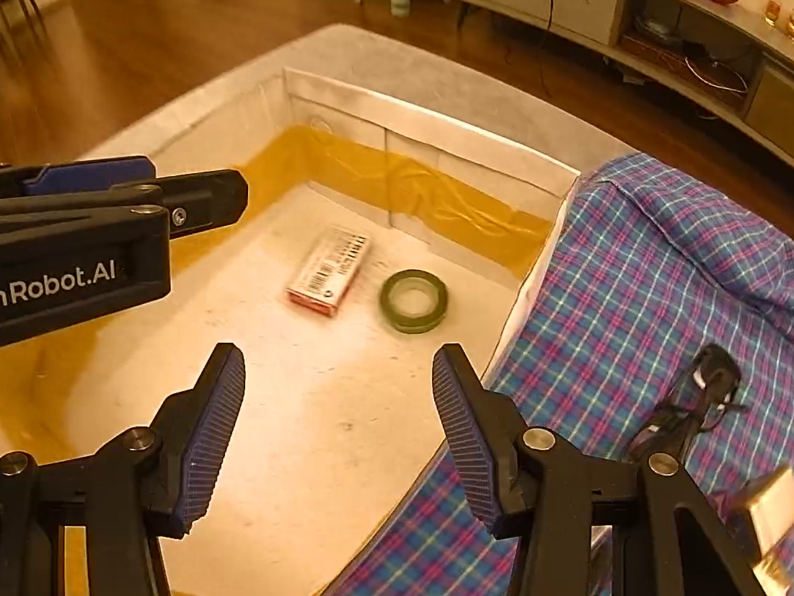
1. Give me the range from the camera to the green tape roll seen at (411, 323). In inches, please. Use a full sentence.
The green tape roll seen at (411, 323) appears at a camera distance of 11.3 in.
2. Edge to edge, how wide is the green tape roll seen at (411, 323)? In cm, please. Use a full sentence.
The breadth of the green tape roll seen at (411, 323) is about 4.7 cm.
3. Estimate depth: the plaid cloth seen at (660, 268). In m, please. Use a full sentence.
In this image, the depth of the plaid cloth seen at (660, 268) is roughly 0.298 m.
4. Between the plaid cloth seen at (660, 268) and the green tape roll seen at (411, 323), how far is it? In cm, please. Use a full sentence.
The green tape roll seen at (411, 323) and the plaid cloth seen at (660, 268) are 22.2 cm apart.
